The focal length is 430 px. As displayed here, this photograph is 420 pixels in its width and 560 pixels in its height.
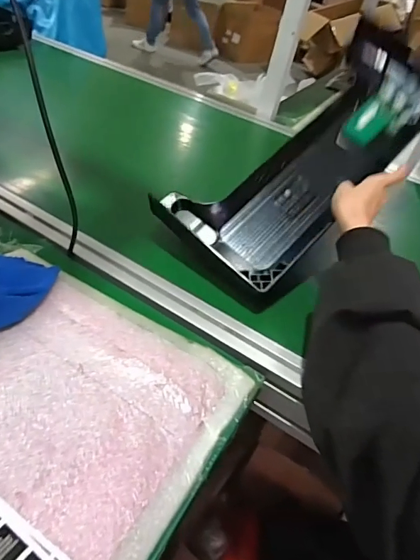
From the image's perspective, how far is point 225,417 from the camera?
0.431 meters

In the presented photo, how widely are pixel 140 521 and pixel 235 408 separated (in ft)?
0.455

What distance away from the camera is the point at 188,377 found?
0.438 meters

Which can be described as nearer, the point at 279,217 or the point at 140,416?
the point at 140,416

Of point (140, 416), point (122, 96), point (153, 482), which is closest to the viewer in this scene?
point (153, 482)

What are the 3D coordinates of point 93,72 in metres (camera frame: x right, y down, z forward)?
(-0.473, -0.837, 1.635)

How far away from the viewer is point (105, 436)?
379 millimetres

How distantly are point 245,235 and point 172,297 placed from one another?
14.0 cm

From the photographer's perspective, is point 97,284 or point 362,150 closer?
point 97,284

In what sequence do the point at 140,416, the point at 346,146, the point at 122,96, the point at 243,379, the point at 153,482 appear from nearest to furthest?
the point at 153,482, the point at 140,416, the point at 243,379, the point at 346,146, the point at 122,96

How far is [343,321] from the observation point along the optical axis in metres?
0.446

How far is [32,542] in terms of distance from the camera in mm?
307

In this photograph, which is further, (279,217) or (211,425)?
(279,217)

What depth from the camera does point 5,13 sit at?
1143mm

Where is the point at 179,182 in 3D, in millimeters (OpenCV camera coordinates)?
(-159, -494, 2118)

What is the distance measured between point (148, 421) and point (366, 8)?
4.920 feet

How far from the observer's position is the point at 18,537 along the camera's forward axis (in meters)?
0.306

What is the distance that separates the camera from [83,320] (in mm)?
464

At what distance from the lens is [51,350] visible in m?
0.428

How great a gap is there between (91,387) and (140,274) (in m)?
0.182

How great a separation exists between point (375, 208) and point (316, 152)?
163mm

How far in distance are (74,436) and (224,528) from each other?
0.620 meters

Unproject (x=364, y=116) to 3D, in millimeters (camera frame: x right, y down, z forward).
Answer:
(238, -259, 681)
